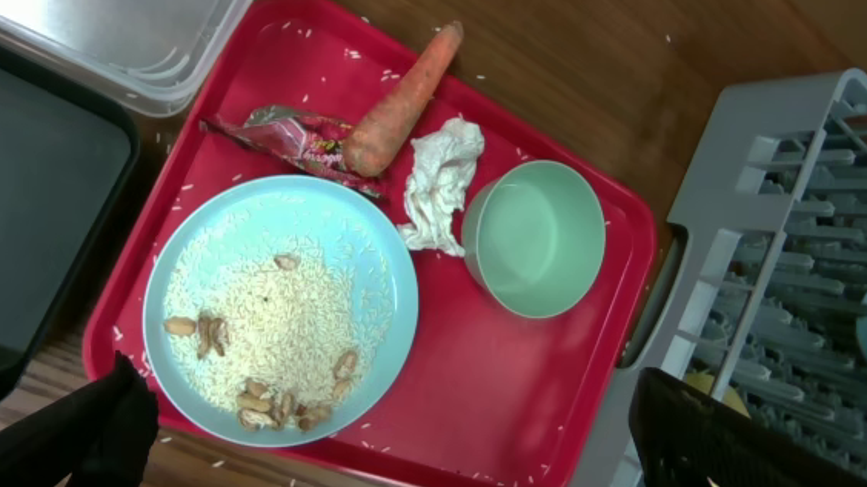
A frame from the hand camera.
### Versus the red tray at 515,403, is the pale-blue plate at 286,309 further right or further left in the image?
left

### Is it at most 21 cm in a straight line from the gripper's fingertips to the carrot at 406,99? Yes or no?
no

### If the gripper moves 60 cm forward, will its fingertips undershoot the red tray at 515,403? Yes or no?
no

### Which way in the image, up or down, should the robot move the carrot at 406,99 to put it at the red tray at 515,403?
down

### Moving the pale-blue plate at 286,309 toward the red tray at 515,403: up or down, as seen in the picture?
down

